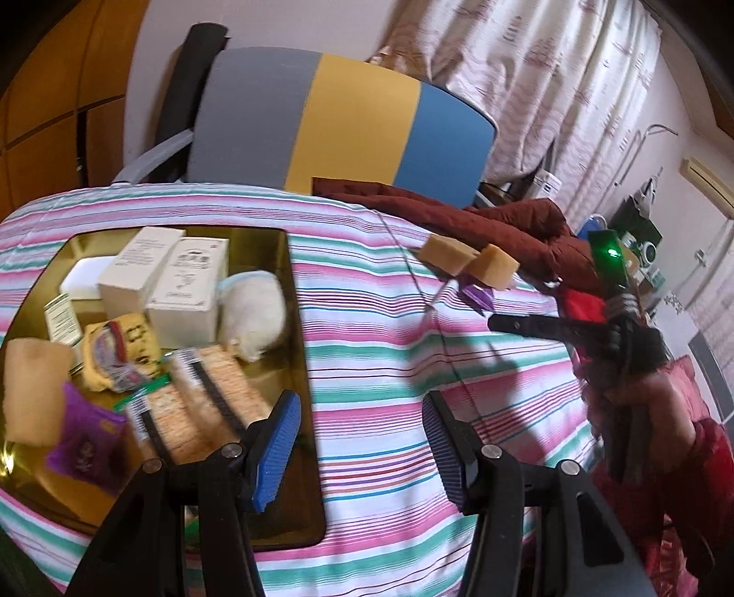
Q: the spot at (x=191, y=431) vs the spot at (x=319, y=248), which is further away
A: It's the spot at (x=319, y=248).
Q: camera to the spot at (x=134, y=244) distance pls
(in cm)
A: Approximately 19.5 cm.
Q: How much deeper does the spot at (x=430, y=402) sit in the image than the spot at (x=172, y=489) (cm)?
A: I'd say 4.9 cm.
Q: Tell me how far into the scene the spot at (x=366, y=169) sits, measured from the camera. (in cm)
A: Maybe 90.5 cm.
